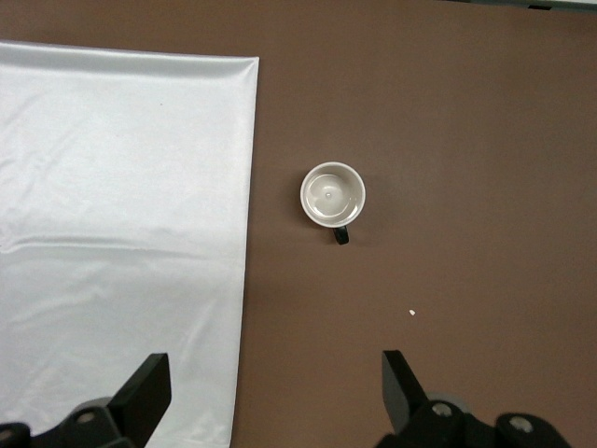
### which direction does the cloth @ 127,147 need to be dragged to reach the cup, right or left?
right

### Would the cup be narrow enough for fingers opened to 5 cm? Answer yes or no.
No

